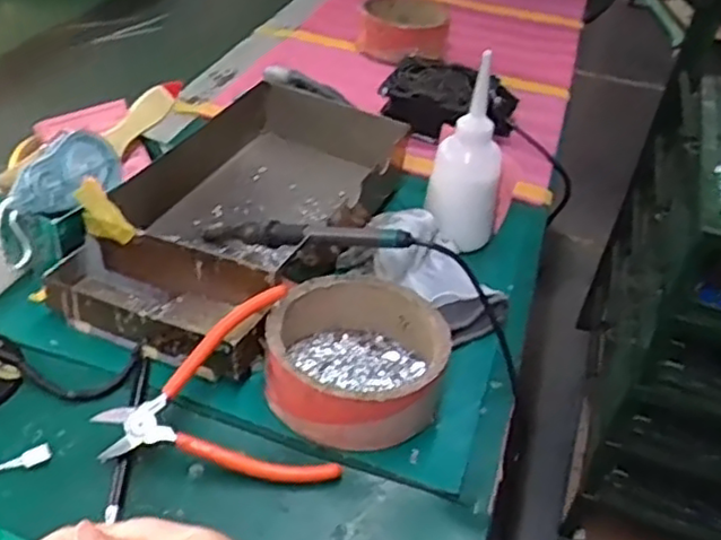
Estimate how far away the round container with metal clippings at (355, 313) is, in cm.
52.2
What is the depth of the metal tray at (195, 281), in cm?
64.7
